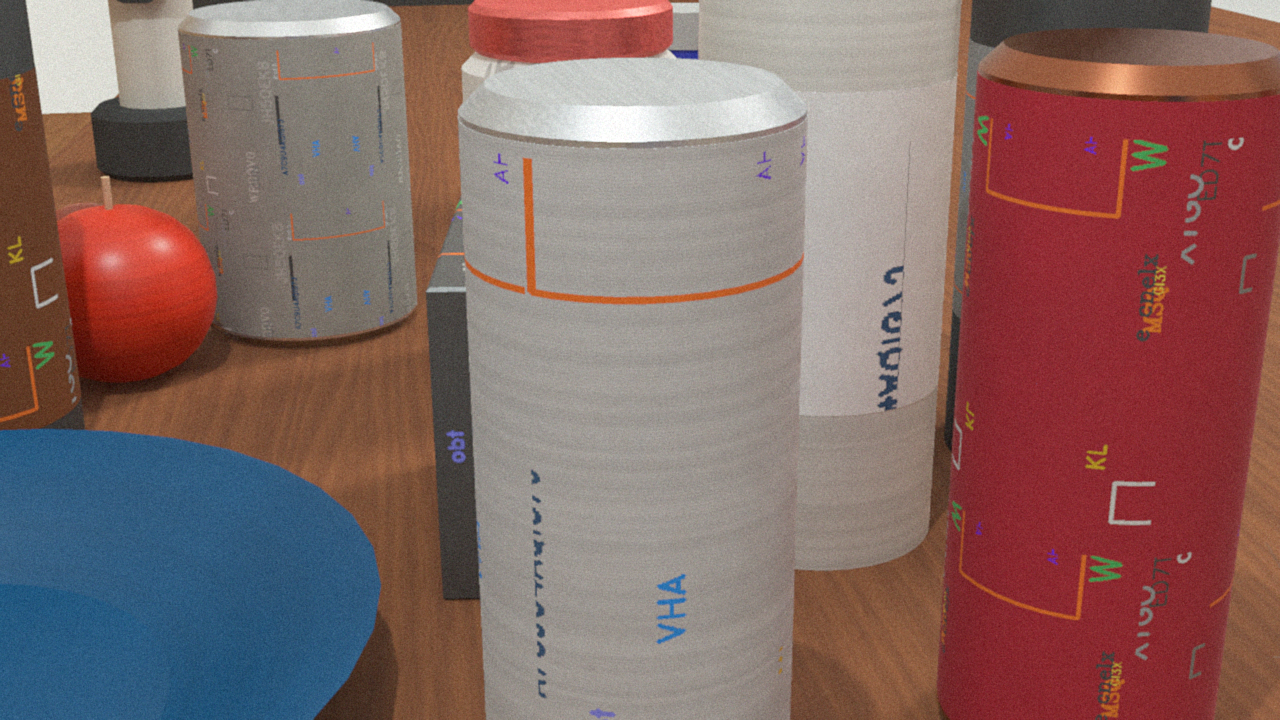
* **depth at the can at pixel (1107,371):** 10.1in
* **Distance (the point at (109,671), the can at pixel (1107,371)):** 8.2in
* **d(the point at (214,237), the point at (1186,155)):** 14.2in
* **nearer item, the point at (1215,640) vs the point at (346,544):** the point at (1215,640)
* **farthest of the point at (1186,155) and the point at (428,300):** the point at (428,300)
* **range to the point at (176,488):** 14.6in
* **the point at (109,671) depth (from camera):** 12.6in
